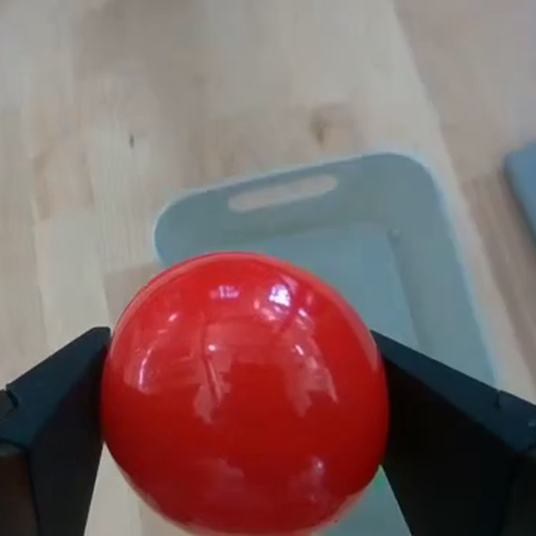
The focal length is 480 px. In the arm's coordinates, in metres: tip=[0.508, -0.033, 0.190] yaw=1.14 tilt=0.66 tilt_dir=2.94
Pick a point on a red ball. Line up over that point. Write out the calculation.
Red ball: pixel (238, 390)
Where the gripper would land: (243, 356)
Error right in the image ≈ 0.002 m
Error up in the image ≈ -0.009 m
Image right, in the arm's axes = (cos(yaw), sin(yaw)) = (cos(1.14), sin(1.14)) = (0.418, 0.909)
Image up, in the arm's axes = (-sin(yaw), cos(yaw)) = (-0.909, 0.418)
Move = error right * image right + error up * image up = 0.002 * (0.418, 0.909) + (-0.009) * (-0.909, 0.418) = (0.009, -0.002) m
Goal = tip + move = (0.508, -0.033) + (0.009, -0.002) = (0.517, -0.035) m
Length of the move = sqrt(0.009^2 + (-0.002)^2) = 0.009 m
Already lined up (within 0.02 m)? 0.009 < 0.02, so yes
